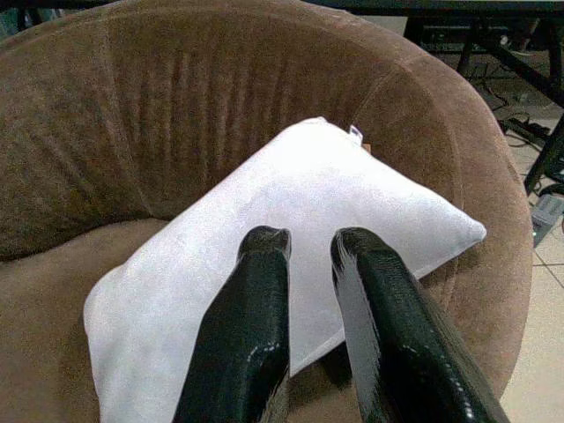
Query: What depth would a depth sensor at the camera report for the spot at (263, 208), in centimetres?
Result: Roughly 35.3 centimeters from the viewpoint.
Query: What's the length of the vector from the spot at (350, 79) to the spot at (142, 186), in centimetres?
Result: Roughly 39.5 centimeters.
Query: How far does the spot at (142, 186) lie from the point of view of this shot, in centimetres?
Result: About 63.4 centimeters from the camera.
